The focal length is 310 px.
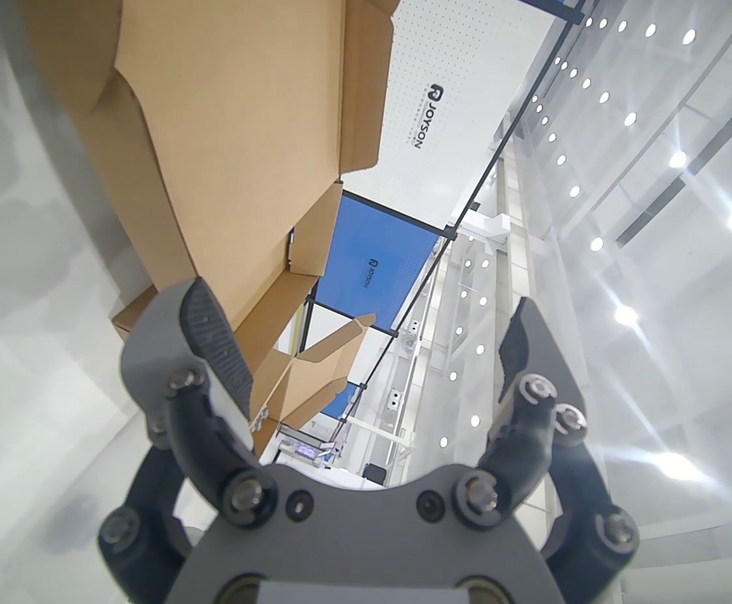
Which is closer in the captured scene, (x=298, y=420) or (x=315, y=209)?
(x=315, y=209)

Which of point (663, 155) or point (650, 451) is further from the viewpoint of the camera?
point (663, 155)

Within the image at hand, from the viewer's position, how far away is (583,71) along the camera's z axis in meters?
5.431

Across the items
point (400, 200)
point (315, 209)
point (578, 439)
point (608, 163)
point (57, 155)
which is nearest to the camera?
point (578, 439)

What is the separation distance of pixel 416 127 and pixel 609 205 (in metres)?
4.098

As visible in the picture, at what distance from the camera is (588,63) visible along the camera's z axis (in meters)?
5.303

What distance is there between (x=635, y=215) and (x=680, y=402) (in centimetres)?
243.7

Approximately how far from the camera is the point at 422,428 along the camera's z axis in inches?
220.29

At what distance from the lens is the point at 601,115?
4837 millimetres

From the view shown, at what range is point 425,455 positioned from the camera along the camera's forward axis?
543.9 centimetres

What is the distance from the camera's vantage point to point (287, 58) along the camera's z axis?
225 millimetres

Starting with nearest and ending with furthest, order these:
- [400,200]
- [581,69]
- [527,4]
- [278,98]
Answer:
[278,98]
[527,4]
[400,200]
[581,69]

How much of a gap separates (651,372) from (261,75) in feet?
15.404

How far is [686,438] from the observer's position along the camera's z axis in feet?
9.483

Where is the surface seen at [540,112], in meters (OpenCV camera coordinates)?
(3.814, -4.148, 6.479)

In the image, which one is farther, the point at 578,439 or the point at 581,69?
the point at 581,69

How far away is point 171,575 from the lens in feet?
0.213

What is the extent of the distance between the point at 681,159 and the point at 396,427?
18.334 feet

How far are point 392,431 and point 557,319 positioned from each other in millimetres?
3299

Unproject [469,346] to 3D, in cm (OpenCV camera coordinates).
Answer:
(190.7, 80.9, 575.9)

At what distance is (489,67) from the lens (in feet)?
5.687

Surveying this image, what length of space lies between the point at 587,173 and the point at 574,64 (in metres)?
2.709

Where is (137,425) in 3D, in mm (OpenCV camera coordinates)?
(-248, 135, 330)
